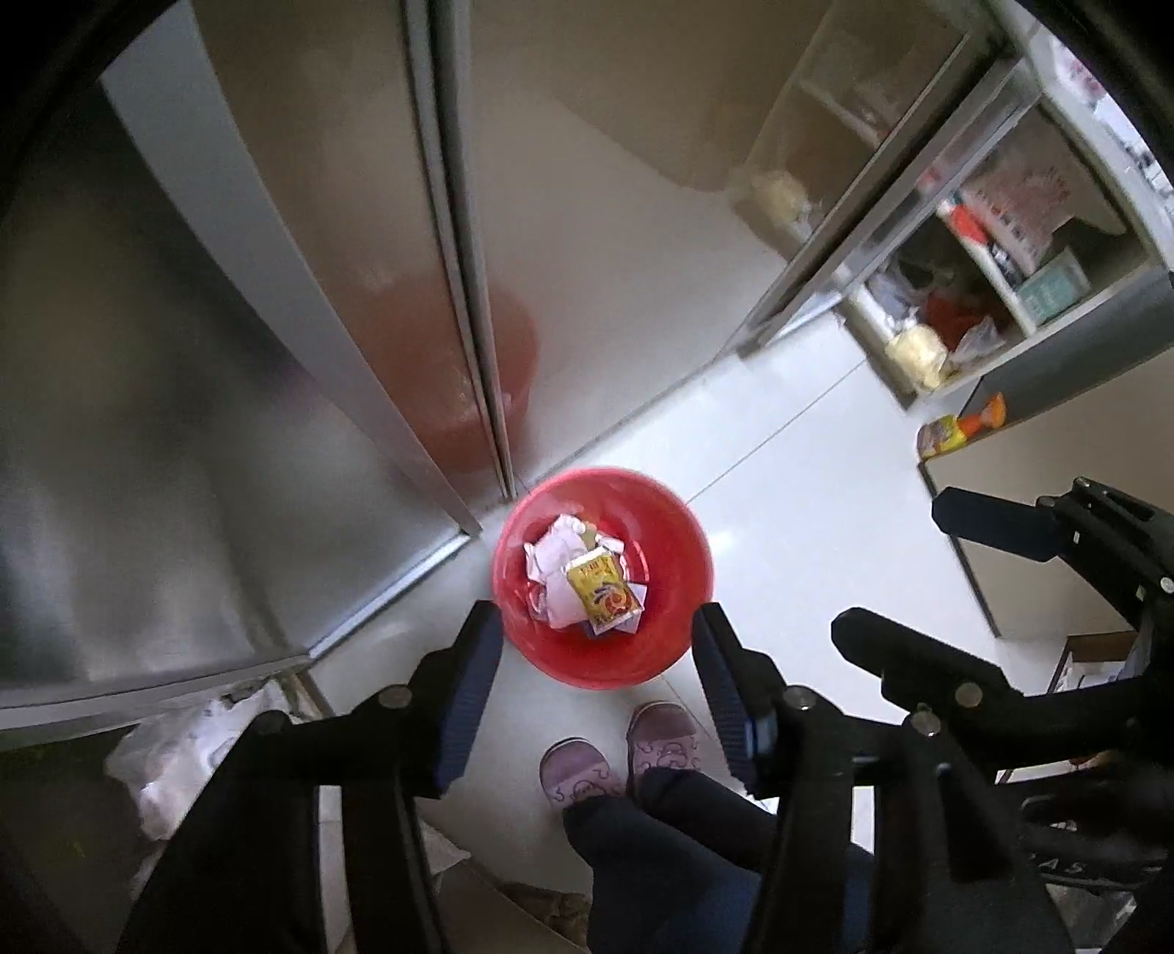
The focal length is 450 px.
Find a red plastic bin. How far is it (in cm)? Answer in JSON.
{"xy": [666, 555], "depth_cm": 46.5}
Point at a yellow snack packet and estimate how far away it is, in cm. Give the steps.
Location: (593, 574)
Opposite edges: (585, 554), (619, 623)
Size in pixels = sqrt((619 - 585)**2 + (623 - 554)**2) = 77 px
Real size ~ 9.0 cm
Depth = focal length * real size / size in pixels = 450 * 9.0 / 77 = 52.6 cm
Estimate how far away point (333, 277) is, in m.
0.095
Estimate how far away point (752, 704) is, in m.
0.072
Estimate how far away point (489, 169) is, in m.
0.097
